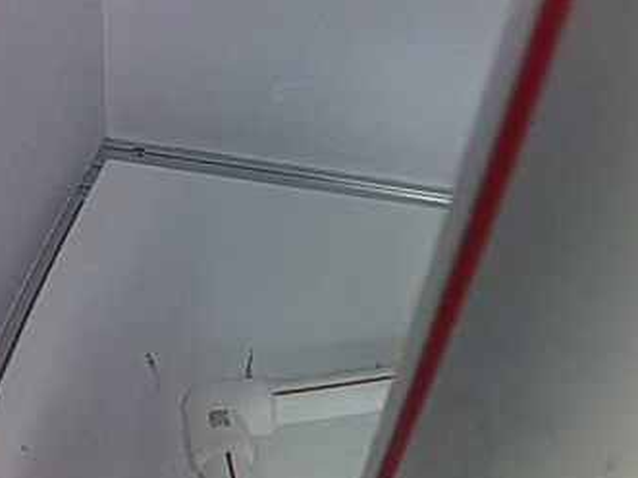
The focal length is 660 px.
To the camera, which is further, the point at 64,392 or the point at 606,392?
the point at 64,392

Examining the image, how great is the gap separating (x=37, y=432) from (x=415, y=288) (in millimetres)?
277

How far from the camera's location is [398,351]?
42.9cm

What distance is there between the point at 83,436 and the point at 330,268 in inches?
8.40

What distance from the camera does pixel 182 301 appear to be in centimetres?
43.9

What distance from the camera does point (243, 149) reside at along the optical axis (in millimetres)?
582

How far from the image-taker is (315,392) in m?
0.396

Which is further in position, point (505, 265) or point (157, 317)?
point (157, 317)

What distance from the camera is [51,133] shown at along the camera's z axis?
45.0 centimetres

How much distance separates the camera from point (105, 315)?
1.379 ft

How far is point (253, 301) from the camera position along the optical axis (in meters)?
0.448

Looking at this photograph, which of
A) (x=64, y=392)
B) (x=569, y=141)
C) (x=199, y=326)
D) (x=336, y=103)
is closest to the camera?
(x=569, y=141)

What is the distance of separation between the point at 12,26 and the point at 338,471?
323 millimetres

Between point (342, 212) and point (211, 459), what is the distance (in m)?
0.241

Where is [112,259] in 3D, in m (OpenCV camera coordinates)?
(-0.148, 0.015, 0.457)

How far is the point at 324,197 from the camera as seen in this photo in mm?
540

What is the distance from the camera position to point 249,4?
492mm

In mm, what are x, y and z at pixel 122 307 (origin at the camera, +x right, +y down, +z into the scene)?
(-132, 46, 427)

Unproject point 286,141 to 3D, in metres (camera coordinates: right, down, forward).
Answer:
(-0.029, -0.085, 0.575)

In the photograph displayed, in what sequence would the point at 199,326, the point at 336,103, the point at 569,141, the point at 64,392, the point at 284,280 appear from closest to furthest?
the point at 569,141
the point at 64,392
the point at 199,326
the point at 284,280
the point at 336,103

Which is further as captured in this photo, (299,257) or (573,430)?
(299,257)

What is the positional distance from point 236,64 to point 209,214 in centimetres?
12.7
